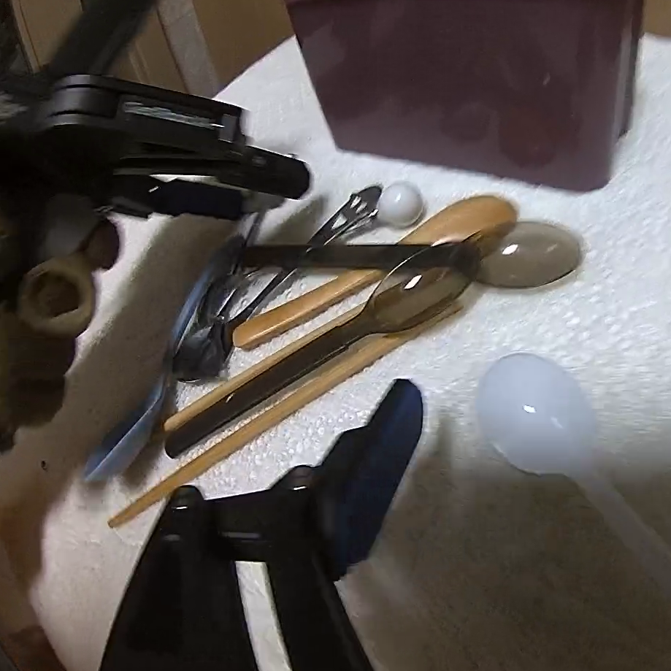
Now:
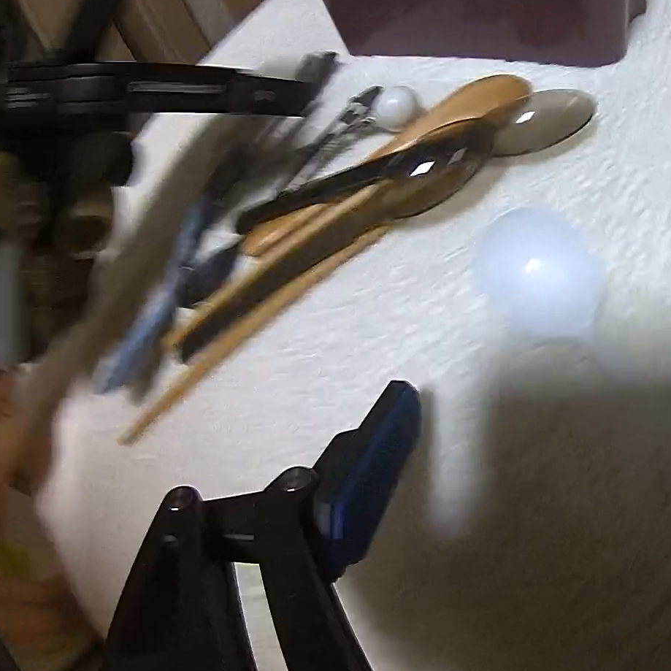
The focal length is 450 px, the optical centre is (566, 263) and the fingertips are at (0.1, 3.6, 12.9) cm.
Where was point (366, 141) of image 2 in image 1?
[368, 236]
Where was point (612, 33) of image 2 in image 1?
[600, 160]
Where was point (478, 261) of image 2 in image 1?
[474, 398]
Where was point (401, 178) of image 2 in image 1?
[396, 292]
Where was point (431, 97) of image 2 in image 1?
[428, 202]
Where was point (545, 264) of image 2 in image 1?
[538, 411]
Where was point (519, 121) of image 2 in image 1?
[506, 252]
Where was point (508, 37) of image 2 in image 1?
[498, 153]
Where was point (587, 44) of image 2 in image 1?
[574, 168]
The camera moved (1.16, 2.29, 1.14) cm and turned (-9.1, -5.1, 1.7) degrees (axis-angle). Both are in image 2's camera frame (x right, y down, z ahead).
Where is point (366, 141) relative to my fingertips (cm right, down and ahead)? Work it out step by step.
Match in image 1: (368, 236)
Lens distortion: too large to triangulate
Estimated depth ≈ 18.8 cm
Right of the camera ≈ -9.2 cm
Down from the camera ≈ -5.6 cm
From the fingertips = (right, down, depth) - fingertips = (-9.2, -5.6, 18.8) - (0.1, 3.6, 12.9) = (-9.3, -9.2, 5.9) cm
Is that point where the fingertips would close? no
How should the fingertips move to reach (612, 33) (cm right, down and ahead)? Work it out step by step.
Match in image 1: (600, 160)
Lens distortion: too large to triangulate
Estimated depth ≈ 18.2 cm
Right of the camera ≈ 2.1 cm
Down from the camera ≈ -10.3 cm
From the fingertips = (right, down, depth) - fingertips = (2.1, -10.3, 18.2) - (0.1, 3.6, 12.9) = (2.0, -13.9, 5.3) cm
Is that point where the fingertips would close? no
